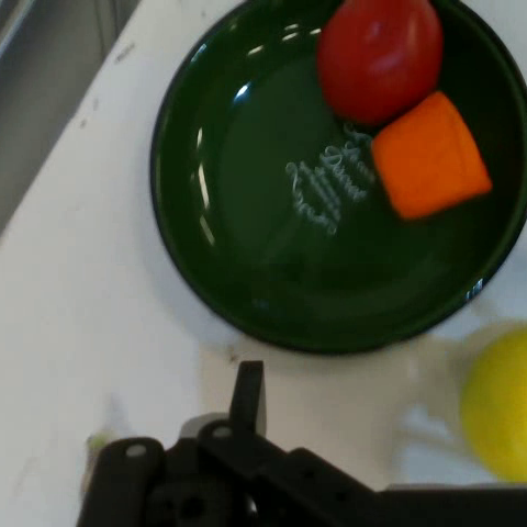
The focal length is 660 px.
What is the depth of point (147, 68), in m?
0.45
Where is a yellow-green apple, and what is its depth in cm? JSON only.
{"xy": [512, 407], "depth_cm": 30.8}
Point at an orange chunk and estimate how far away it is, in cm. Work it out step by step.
Location: (432, 157)
Edges: (407, 113), (448, 208)
Span in the image = √((448 - 407)² + (208 - 113)²) = 103 px
Actual span ≈ 5.5 cm
Distance = focal length · actual span / span in the image = 660 · 5.5 / 103 = 35.2 cm
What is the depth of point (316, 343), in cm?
37.3
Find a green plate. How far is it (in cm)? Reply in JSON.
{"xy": [255, 220], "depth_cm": 42.1}
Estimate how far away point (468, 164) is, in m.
0.34
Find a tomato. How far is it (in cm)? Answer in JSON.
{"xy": [380, 56], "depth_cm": 34.7}
